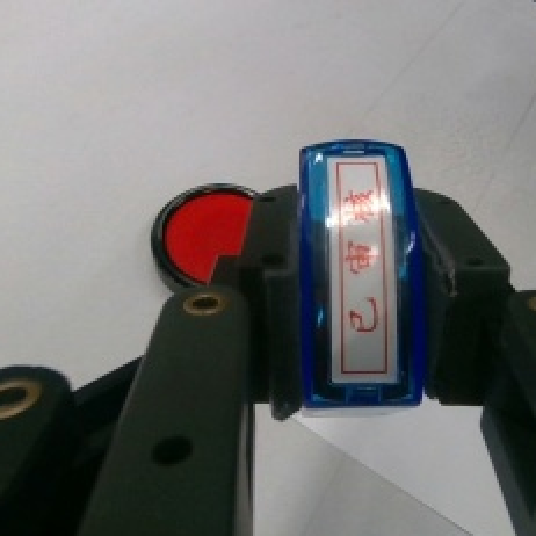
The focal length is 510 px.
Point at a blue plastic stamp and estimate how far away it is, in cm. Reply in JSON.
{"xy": [360, 242], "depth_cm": 9.9}
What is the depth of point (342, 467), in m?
0.210
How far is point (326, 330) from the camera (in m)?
0.097
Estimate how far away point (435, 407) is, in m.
0.232
